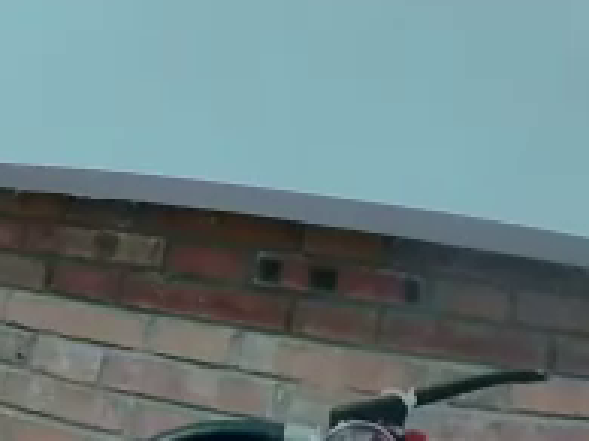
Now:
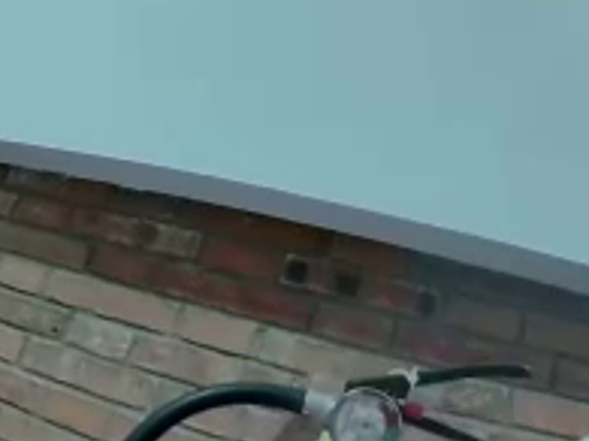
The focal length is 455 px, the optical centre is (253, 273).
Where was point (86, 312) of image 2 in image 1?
[50, 334]
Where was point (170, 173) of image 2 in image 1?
[123, 178]
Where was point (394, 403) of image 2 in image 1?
[389, 433]
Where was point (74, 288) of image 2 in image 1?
[35, 309]
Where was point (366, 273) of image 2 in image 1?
[343, 264]
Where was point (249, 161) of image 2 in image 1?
[206, 157]
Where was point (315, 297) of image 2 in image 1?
[291, 295]
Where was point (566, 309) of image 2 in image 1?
[556, 283]
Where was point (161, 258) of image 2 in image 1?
[125, 268]
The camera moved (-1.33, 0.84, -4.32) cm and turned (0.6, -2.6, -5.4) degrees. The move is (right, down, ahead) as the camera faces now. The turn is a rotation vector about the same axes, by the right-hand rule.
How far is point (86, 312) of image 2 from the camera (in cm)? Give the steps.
In image 1: (50, 334)
Lens distortion: too large to triangulate
Depth ~ 68.5 cm
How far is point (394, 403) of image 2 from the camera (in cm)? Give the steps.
In image 1: (389, 433)
Lens distortion: too large to triangulate
Depth ~ 22.4 cm
